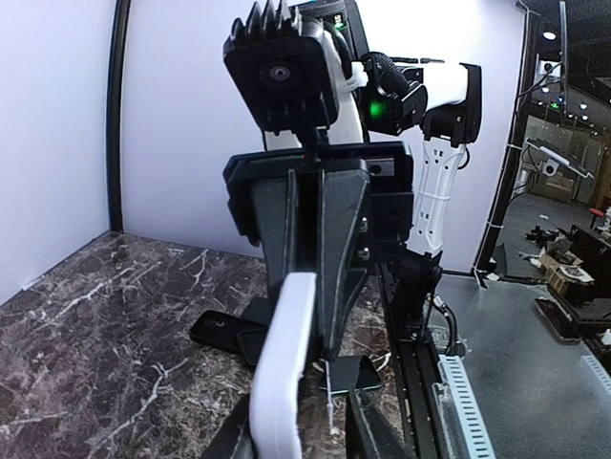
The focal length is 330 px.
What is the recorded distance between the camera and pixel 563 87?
1.458ft

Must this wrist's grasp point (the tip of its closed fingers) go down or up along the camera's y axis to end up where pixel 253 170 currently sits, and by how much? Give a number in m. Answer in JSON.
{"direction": "up", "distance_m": 0.084}

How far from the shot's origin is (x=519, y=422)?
0.35 m

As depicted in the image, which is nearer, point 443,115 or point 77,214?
point 443,115

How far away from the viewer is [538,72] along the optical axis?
1.843 feet

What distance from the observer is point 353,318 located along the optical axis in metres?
0.59

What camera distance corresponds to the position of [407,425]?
36.6 cm

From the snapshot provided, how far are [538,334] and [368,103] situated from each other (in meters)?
0.65

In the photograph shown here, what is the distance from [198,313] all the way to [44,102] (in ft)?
1.79

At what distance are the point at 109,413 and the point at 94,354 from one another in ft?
0.39

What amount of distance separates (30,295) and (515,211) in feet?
18.17

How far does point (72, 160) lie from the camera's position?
0.64 meters

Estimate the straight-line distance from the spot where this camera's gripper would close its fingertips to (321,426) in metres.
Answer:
0.33

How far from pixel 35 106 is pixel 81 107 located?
0.495 ft

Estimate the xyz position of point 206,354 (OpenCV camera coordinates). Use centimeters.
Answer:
(-13.7, 18.5, 45.7)

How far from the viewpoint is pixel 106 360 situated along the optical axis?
1.308ft

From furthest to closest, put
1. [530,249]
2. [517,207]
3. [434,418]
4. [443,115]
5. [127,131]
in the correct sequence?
[517,207] > [530,249] > [127,131] > [443,115] > [434,418]

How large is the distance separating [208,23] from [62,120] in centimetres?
40.7

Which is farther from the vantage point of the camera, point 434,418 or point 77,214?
point 77,214

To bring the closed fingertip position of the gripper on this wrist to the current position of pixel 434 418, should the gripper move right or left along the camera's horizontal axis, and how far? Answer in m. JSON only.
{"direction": "right", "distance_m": 0.185}

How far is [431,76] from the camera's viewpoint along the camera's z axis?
309mm

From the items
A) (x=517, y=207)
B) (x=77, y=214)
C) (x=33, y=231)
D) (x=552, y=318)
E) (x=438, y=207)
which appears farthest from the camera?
(x=517, y=207)

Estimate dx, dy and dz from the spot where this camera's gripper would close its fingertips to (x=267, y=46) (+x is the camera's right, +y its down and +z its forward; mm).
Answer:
(-13, -117, 8)

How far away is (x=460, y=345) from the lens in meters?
0.52

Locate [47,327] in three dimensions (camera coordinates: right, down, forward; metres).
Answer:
(-0.421, 0.162, 0.423)

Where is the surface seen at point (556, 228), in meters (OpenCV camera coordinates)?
(3.850, -0.044, 3.838)

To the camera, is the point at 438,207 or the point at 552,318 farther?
the point at 552,318
